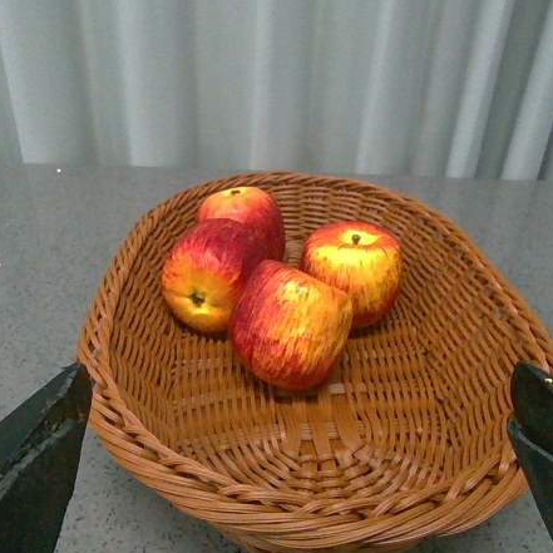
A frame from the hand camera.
**Question:** Distance between end-effector fingertips and the brown woven wicker basket near column 376, row 462? Roughly is fine. Say it as you would aloud.
**Answer:** seventeen centimetres

